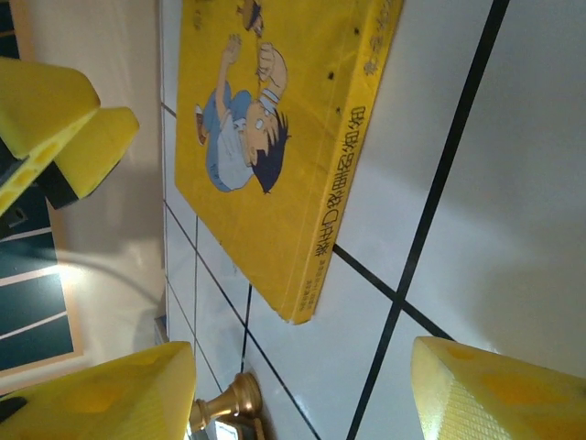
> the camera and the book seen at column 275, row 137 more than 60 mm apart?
Yes.
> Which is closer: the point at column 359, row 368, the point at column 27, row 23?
Should be the point at column 359, row 368.
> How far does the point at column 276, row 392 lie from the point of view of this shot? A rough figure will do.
Roughly 212 mm from the viewpoint.
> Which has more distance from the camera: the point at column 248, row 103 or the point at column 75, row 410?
My answer is the point at column 248, row 103.
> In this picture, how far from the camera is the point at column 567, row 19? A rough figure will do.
Estimated at 71 mm.
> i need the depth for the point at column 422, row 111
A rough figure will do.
102 mm or so.
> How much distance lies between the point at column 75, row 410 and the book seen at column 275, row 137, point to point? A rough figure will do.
About 114 mm, straight-line.
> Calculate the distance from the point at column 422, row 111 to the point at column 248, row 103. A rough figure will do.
Close to 85 mm.
